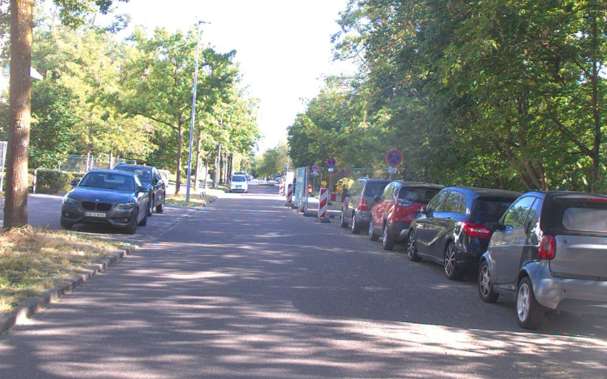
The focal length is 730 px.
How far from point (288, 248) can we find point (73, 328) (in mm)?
8740

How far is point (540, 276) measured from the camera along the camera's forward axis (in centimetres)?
815

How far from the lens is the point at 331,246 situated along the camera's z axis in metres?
16.7

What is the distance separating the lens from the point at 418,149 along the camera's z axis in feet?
87.4

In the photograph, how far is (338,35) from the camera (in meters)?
41.6

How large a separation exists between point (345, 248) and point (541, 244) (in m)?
8.53

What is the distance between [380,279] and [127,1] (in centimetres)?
848

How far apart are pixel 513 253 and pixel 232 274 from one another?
4.43m

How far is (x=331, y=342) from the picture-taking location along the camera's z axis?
7.01 m

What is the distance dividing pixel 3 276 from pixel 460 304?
6.07 metres

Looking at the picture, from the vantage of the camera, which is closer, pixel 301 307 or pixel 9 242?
pixel 301 307

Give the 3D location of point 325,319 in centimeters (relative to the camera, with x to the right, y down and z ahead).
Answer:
(25, 136, 801)

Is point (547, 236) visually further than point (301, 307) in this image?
No

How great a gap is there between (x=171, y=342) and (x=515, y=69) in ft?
41.3

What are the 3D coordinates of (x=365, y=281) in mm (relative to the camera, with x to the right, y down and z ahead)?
(929, 1332, 11074)

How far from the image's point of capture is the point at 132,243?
15.8 m

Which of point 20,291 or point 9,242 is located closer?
point 20,291

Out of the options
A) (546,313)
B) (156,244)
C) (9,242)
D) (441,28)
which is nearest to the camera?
(546,313)

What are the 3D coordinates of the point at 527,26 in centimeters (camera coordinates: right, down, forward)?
(539, -372, 1761)

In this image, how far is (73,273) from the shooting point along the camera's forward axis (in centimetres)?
1042

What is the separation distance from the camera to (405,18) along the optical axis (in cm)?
2292

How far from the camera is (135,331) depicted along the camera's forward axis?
23.9ft

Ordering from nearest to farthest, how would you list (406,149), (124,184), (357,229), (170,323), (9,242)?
(170,323), (9,242), (124,184), (357,229), (406,149)
